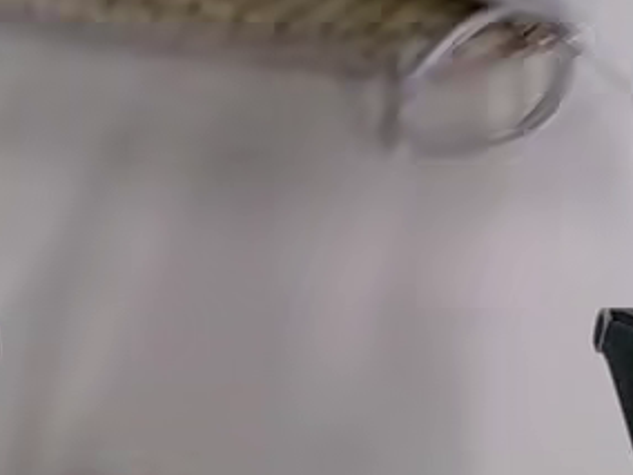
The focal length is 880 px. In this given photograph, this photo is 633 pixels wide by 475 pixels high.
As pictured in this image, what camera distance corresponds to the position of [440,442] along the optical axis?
0.575 ft

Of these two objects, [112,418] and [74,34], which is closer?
[112,418]

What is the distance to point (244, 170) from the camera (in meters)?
0.22

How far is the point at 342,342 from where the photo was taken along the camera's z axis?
18.9 cm

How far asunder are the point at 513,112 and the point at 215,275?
4.28 inches

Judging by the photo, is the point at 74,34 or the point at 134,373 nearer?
the point at 134,373

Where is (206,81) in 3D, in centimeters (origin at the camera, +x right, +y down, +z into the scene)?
(-3.0, -4.2, 24.0)

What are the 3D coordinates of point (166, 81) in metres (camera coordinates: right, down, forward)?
(-0.041, -0.042, 0.238)

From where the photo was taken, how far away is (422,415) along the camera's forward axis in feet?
0.59

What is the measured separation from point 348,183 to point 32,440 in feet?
0.33

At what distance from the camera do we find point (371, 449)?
0.17m

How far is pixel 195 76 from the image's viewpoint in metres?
0.24

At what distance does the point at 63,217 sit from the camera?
0.20 metres

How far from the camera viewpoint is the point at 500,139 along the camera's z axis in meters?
0.25

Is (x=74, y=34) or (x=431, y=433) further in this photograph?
(x=74, y=34)

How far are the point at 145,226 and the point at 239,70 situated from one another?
6.6 cm

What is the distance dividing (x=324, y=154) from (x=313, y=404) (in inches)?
3.00

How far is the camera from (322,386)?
180 mm

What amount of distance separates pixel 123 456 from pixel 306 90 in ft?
0.40

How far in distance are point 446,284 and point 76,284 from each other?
0.08 metres

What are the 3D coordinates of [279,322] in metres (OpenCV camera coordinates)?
(-0.008, 0.018, 0.189)
